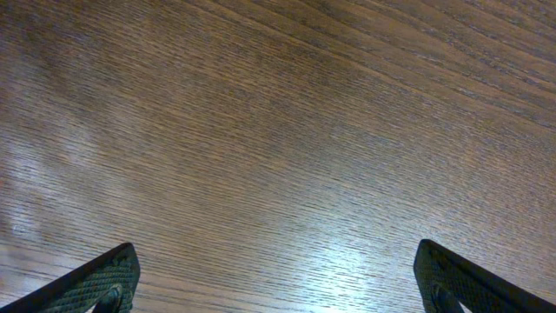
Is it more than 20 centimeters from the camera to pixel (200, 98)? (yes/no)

no

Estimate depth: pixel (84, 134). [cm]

~13.0 centimeters

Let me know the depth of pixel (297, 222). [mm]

~150 millimeters

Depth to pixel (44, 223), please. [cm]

~14.5 centimeters

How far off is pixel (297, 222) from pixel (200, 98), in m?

~0.079 meters

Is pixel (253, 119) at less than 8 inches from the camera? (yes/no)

yes

